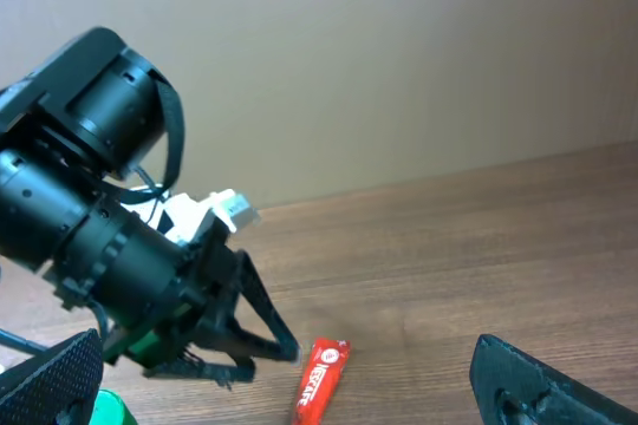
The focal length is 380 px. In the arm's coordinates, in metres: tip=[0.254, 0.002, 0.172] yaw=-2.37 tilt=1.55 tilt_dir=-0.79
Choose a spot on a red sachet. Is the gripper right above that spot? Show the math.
Red sachet: at (331, 350)
Spot straight below the gripper: below the picture
Offset right in the picture: about 0.000 m
Offset up in the picture: about 0.173 m
Picture right, in the arm's axes = (cos(yaw), sin(yaw)) = (cos(-2.37), sin(-2.37)) = (-0.717, -0.697)
Picture up, in the arm's axes = (-sin(yaw), cos(yaw)) = (0.697, -0.717)
Move = offset right * picture right + offset up * picture up = 0.000 * (-0.717, -0.697) + 0.173 * (0.697, -0.717) = (0.121, -0.124) m
Target = tip + move = (0.254, 0.002) + (0.121, -0.124) = (0.375, -0.122) m
Length of the move = sqrt(0.121^2 + (-0.124)^2) = 0.173 m
Lined up (within 0.02 m)? 0.173 >= 0.02, so no
